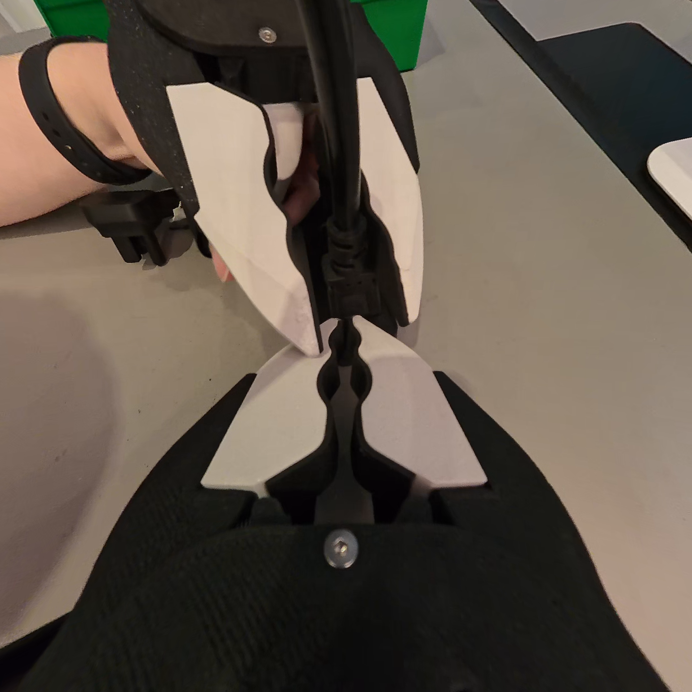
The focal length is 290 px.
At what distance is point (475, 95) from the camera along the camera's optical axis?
0.818 ft

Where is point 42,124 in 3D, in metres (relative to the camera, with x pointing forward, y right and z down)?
(0.165, -0.172, -0.126)

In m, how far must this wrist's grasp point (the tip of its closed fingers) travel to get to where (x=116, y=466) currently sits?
0.137

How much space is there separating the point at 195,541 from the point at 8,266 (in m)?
0.288

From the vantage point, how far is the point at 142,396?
0.541 ft

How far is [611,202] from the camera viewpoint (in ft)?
0.630

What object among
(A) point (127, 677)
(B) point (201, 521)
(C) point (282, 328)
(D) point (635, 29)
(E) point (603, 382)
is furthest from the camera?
(D) point (635, 29)

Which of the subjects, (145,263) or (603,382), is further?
(145,263)

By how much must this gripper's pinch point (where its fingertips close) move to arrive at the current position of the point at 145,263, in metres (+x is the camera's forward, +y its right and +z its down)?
(0.060, -0.140, -0.052)

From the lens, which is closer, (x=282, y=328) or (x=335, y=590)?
(x=335, y=590)

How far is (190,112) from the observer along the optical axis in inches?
3.52

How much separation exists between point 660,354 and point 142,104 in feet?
0.803

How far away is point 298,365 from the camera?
102 millimetres

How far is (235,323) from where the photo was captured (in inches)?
7.06

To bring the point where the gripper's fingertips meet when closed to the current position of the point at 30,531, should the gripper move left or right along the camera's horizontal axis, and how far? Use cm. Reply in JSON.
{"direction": "left", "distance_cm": 15.2}

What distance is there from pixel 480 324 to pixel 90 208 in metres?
0.239

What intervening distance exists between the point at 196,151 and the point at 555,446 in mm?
187

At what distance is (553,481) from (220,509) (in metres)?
0.143

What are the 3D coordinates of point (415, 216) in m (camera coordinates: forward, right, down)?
(0.107, 0.025, -0.048)

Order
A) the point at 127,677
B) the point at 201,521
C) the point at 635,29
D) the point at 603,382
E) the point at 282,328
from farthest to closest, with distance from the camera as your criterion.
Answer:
the point at 635,29 > the point at 603,382 > the point at 282,328 > the point at 201,521 > the point at 127,677

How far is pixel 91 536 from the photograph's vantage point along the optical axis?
138 millimetres

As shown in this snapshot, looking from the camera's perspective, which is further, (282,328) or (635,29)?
(635,29)

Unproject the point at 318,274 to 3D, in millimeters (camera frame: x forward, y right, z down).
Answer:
(187, -18, -46)

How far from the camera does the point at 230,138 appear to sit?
92 mm

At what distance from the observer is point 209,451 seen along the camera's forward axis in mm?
72

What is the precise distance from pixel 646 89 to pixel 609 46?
0.226ft

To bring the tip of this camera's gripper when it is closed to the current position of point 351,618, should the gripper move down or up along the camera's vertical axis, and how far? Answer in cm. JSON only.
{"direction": "down", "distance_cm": 4.6}
